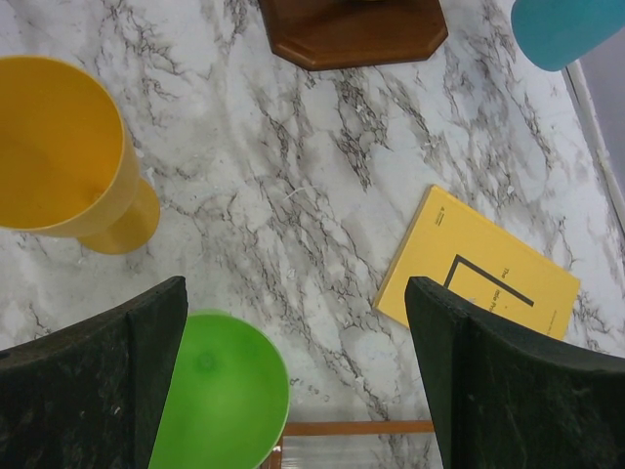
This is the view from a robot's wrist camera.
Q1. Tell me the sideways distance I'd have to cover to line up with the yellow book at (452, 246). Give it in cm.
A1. 15.5 cm right, roughly.

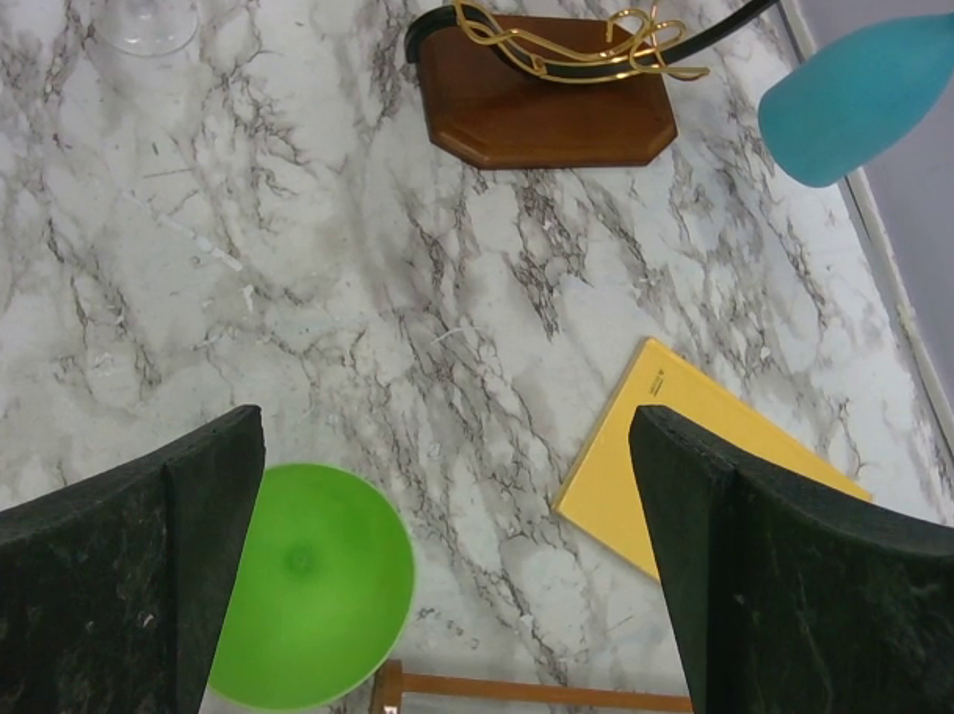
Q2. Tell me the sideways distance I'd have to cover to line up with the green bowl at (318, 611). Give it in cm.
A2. 6.6 cm left, roughly.

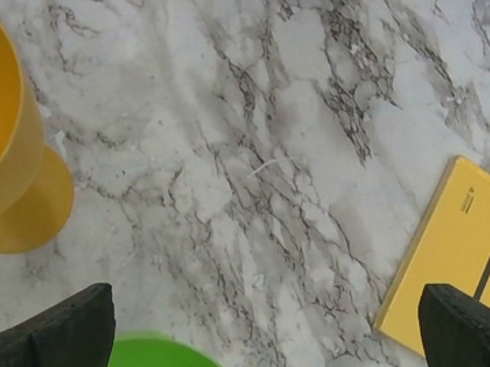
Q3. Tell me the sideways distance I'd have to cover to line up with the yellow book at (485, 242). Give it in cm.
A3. 15.4 cm right, roughly.

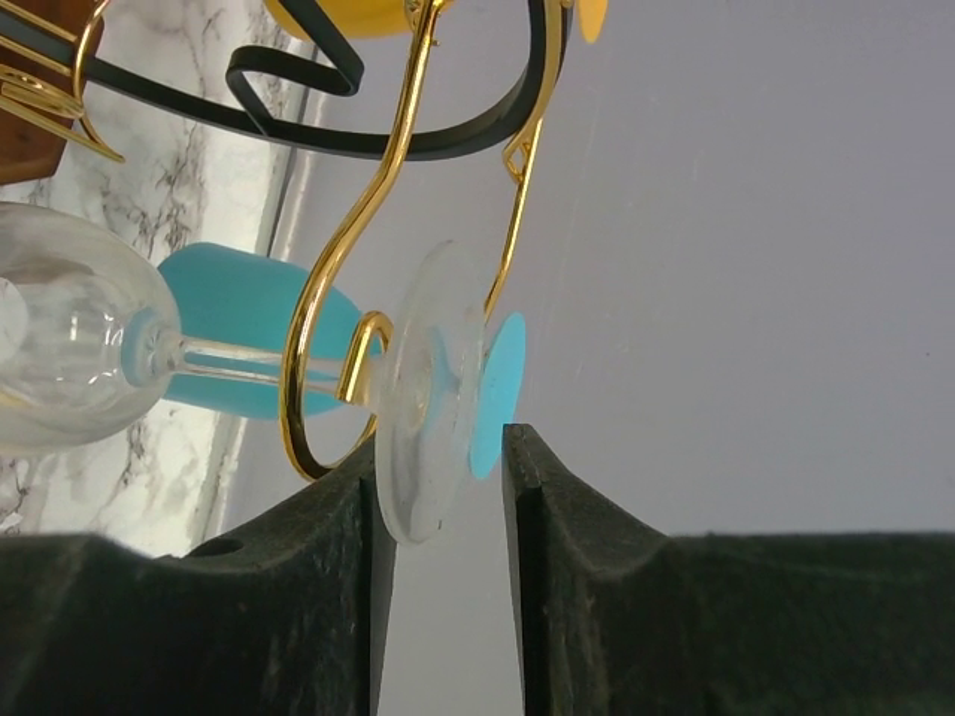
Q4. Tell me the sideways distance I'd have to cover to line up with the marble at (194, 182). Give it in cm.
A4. 18.4 cm left, roughly.

